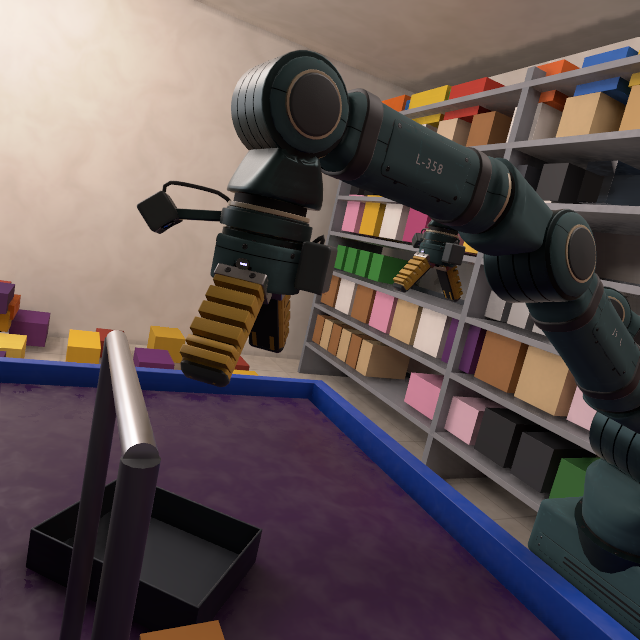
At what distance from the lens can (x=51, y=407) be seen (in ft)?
3.155

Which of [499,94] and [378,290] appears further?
[378,290]

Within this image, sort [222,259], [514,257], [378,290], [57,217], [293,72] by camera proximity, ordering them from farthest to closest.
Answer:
[57,217]
[378,290]
[514,257]
[222,259]
[293,72]

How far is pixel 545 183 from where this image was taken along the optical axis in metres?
2.651

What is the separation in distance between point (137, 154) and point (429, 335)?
2.983 metres

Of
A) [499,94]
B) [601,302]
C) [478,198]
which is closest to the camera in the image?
[478,198]

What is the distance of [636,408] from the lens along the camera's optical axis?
0.625 metres

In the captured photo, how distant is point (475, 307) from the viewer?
117.04 inches

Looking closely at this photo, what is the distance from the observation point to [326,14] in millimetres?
3896

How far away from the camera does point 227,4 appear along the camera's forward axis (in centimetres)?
411.8

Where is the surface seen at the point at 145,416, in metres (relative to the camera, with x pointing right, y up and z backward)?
(-0.091, -0.050, -0.254)

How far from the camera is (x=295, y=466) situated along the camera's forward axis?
94.4cm

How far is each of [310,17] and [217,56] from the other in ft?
3.014

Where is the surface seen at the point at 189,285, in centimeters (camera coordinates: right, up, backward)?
(-127.3, 33.7, -474.4)

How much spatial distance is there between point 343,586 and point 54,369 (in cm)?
79.6

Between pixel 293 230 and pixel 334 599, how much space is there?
0.498 metres

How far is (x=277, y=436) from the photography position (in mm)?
1062

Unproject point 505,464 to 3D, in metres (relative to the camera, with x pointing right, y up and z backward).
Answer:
(1.020, -0.795, -2.674)

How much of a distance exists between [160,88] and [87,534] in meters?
4.556

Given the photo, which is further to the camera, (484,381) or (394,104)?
(394,104)

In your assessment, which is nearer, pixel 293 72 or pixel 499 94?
pixel 293 72

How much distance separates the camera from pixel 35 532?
54.7cm

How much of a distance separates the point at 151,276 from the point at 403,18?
303.7 centimetres
